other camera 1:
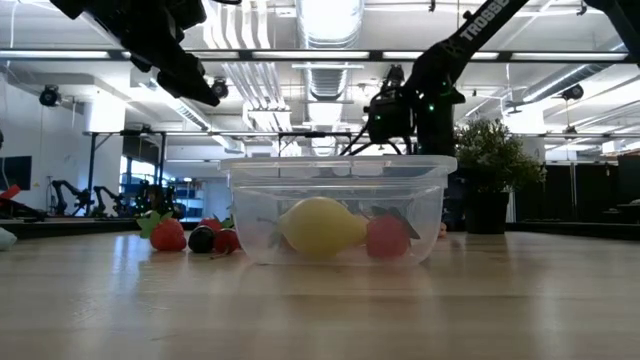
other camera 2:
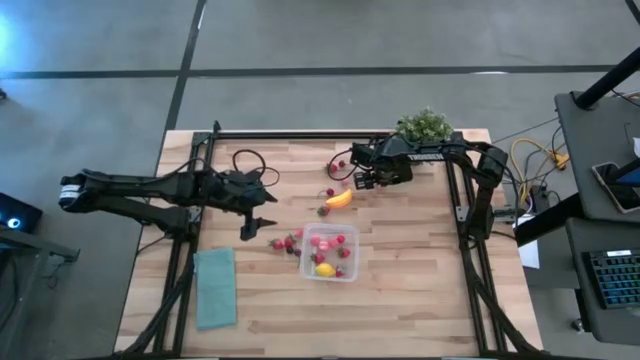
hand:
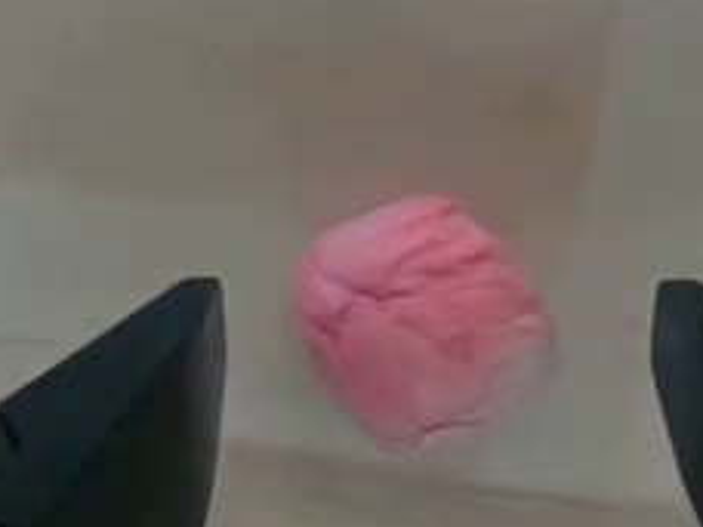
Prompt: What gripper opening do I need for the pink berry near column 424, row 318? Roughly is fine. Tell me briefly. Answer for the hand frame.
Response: It's about 22 mm across.

